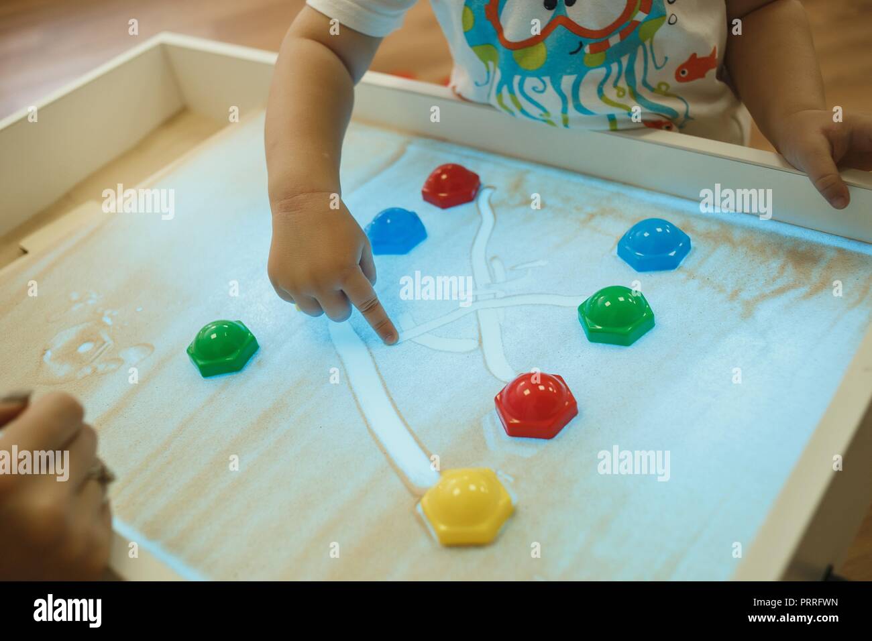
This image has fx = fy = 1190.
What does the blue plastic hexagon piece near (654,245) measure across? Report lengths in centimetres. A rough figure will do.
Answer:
5
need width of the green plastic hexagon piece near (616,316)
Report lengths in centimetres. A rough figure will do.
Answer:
5
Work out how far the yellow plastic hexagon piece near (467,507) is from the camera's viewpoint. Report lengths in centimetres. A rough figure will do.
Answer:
73
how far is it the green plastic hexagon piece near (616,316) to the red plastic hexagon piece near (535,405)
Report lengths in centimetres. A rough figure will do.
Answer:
10
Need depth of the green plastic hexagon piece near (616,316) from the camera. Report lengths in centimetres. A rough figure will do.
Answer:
83
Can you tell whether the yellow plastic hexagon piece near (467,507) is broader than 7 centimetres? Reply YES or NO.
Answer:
NO.
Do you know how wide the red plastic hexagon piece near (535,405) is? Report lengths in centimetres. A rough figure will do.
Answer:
5
